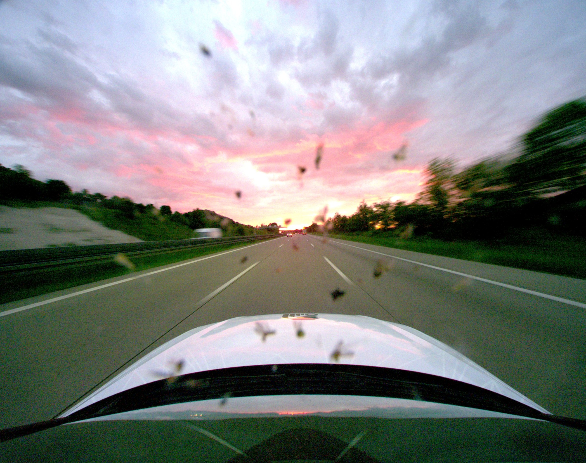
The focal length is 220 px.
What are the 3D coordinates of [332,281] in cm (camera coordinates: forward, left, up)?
(663, -108, -154)

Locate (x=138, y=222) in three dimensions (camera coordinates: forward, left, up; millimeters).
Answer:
(56818, 40979, 2039)

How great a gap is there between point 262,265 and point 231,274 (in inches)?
88.9

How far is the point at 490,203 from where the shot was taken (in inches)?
753

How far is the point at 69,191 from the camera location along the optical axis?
69.8 meters

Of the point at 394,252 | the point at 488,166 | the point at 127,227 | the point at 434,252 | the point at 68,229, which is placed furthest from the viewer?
the point at 127,227

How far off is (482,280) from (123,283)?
10.9 m

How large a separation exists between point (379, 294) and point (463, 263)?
23.5ft

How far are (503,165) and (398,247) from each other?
1207 centimetres

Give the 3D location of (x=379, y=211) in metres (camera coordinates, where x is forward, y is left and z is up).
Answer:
(48.49, -18.11, 4.09)

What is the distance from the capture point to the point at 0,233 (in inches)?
1127

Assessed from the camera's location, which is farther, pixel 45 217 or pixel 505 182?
pixel 45 217

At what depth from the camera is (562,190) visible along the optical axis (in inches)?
561

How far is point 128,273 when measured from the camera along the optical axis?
28.6ft

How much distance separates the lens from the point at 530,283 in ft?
19.8

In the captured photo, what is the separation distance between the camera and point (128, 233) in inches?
1909

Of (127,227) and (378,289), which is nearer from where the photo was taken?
(378,289)

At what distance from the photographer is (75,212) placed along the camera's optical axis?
46697mm

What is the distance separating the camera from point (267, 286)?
6.31 m

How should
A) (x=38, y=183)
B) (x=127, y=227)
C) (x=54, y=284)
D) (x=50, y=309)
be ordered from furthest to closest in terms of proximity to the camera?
(x=38, y=183)
(x=127, y=227)
(x=54, y=284)
(x=50, y=309)

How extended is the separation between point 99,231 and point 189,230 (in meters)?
36.5

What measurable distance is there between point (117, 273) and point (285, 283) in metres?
6.89

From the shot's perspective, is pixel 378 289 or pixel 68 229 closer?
pixel 378 289
